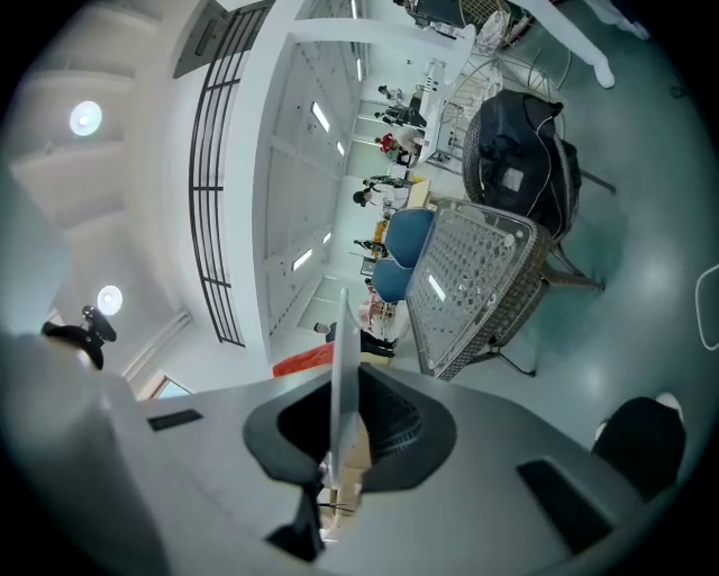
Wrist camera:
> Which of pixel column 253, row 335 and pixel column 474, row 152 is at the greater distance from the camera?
pixel column 253, row 335
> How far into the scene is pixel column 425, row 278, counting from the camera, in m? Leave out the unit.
0.82
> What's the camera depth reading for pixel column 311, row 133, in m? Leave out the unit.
2.91
